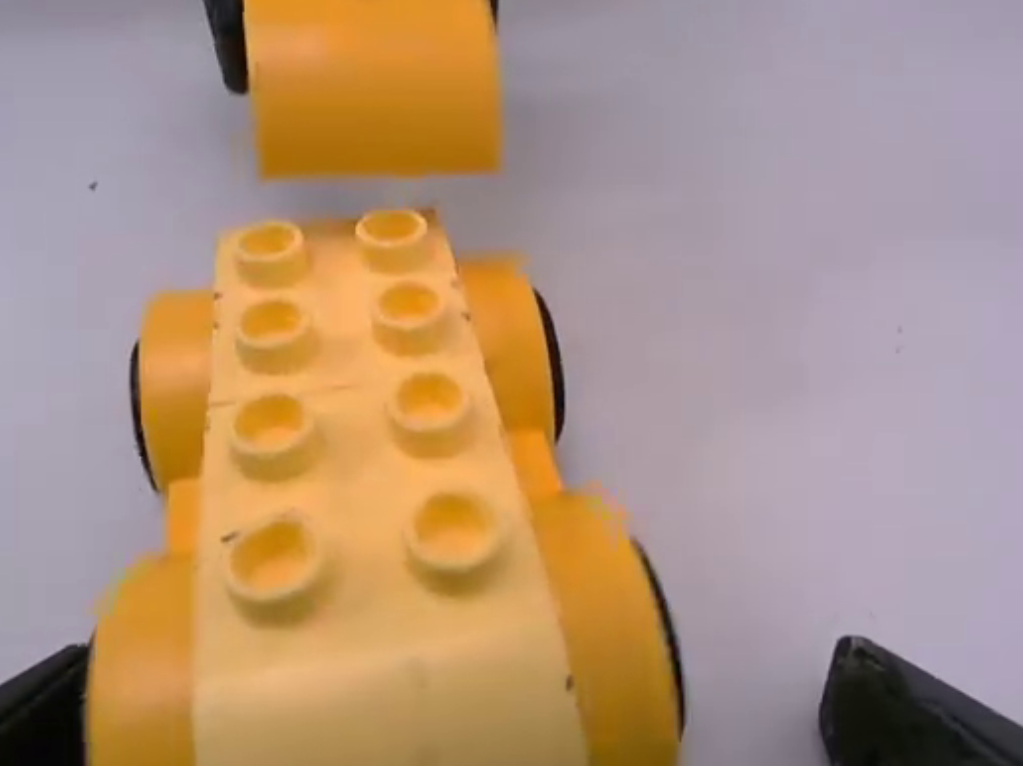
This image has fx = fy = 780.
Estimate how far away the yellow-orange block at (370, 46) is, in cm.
10.1
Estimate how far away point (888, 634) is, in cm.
10.9
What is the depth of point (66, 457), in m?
0.13
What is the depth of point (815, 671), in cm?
10.6
